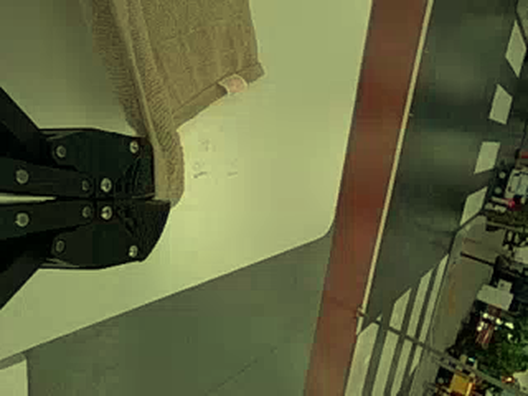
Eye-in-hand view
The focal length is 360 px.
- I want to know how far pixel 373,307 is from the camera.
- 3.60 m.
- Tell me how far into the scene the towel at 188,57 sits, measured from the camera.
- 0.35 m.
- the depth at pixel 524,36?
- It's 6.04 m away.
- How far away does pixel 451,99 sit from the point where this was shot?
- Depth: 3.75 m.
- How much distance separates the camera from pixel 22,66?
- Roughly 0.26 m.
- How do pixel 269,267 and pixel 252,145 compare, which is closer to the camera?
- pixel 252,145
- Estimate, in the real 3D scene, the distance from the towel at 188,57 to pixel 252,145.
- I get 0.14 m.
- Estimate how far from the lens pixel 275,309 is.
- That's 2.13 m.
